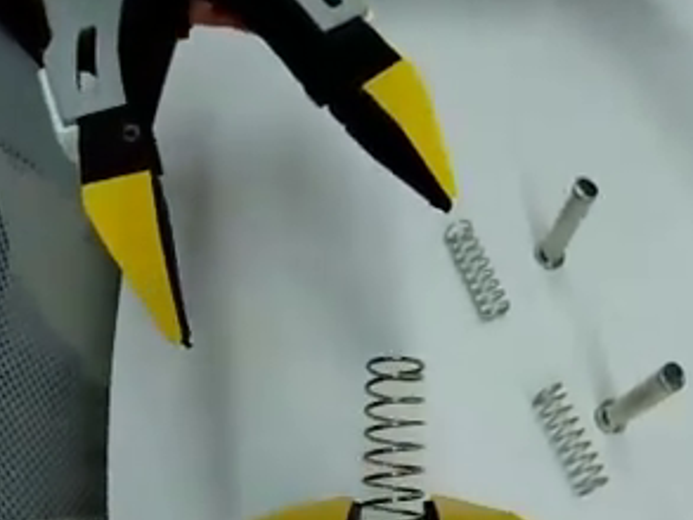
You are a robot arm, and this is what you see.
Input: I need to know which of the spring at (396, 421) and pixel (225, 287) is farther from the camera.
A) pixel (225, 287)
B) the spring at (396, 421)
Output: A)
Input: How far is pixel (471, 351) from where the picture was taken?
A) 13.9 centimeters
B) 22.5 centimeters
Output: B)
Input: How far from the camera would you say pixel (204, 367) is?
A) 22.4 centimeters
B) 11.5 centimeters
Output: A)
